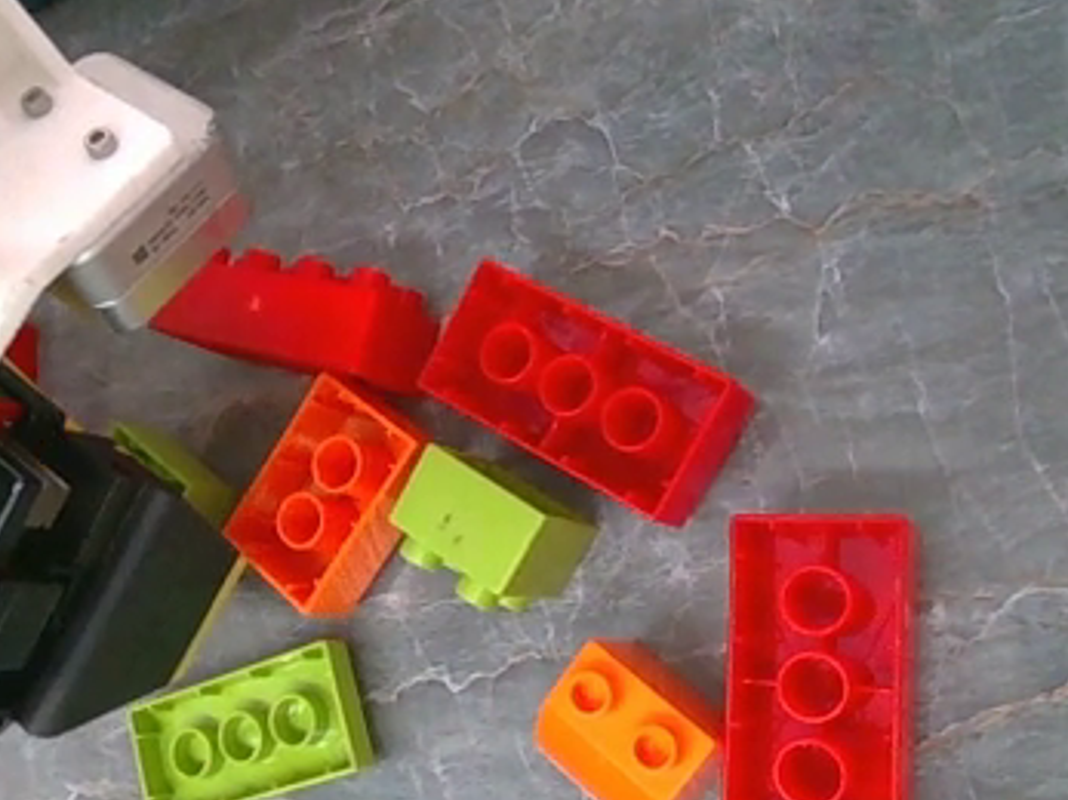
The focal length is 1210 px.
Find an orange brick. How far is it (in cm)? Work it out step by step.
Location: (626, 740)
Endpoints: (561, 676), (698, 796)
Span in the image = sqrt((698 - 561)^2 + (796 - 676)^2) = 182 px
Physical span: about 3.4 cm
Depth = focal length * physical span / span in the image = 1210 * 3.4 / 182 = 22.6 cm
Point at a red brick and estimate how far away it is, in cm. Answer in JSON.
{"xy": [817, 687], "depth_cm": 22.2}
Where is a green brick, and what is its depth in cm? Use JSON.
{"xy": [250, 733], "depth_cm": 29.9}
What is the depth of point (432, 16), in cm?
30.1
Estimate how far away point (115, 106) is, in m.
0.217
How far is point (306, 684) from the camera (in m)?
0.291
